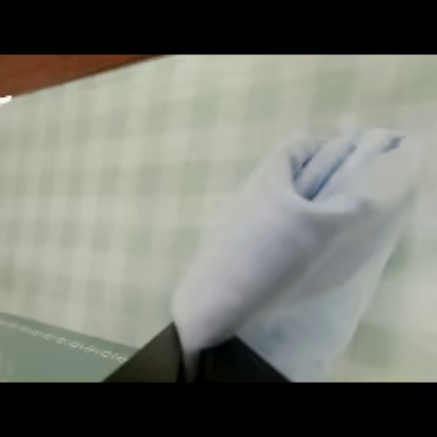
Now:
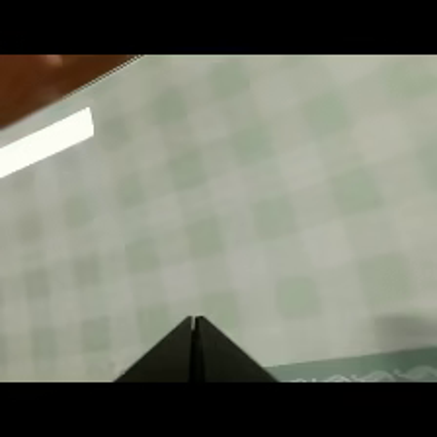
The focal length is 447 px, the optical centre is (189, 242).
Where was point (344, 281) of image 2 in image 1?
out of view
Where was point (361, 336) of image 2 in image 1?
out of view
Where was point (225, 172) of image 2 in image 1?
out of view
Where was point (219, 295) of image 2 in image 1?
out of view
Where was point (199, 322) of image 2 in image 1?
on the gripper
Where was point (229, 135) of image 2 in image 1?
out of view
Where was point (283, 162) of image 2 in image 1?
out of view
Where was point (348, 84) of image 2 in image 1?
out of view
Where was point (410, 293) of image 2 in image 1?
out of view
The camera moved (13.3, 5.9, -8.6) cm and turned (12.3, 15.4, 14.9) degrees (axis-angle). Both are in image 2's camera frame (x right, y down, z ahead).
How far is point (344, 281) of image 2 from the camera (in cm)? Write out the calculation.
Same point in image 1: out of view, so can't triangulate
Estimated depth ≈ 40.9 cm
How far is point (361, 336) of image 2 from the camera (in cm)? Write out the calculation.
Same point in image 1: out of view, so can't triangulate
Estimated depth ≈ 39.7 cm
